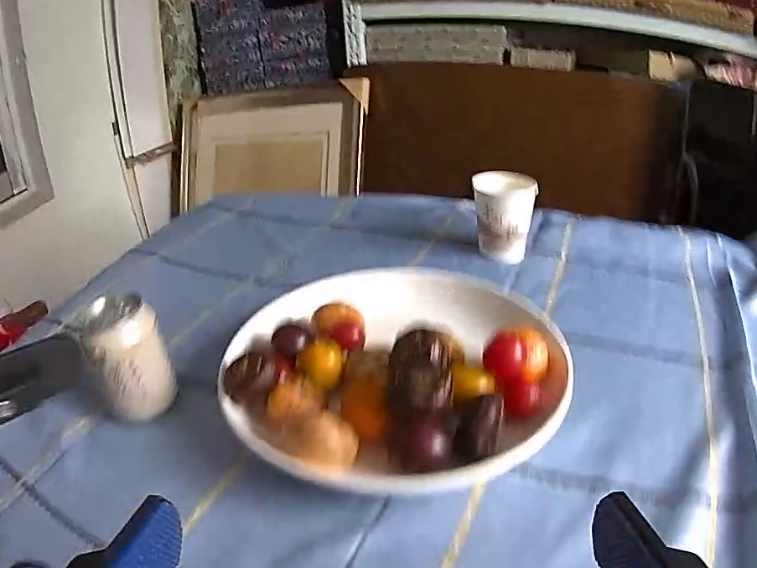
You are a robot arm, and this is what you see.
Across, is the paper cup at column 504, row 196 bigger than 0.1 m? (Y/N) N
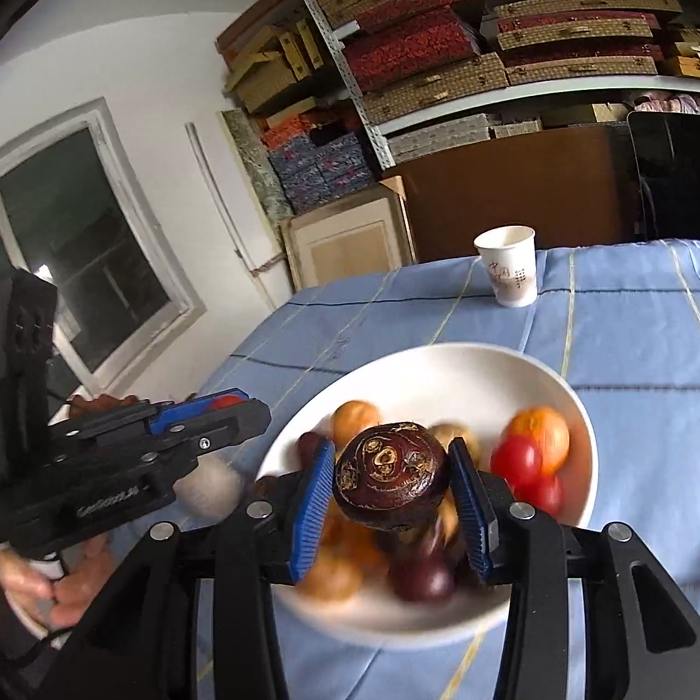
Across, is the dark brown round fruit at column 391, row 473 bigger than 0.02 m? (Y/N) Y
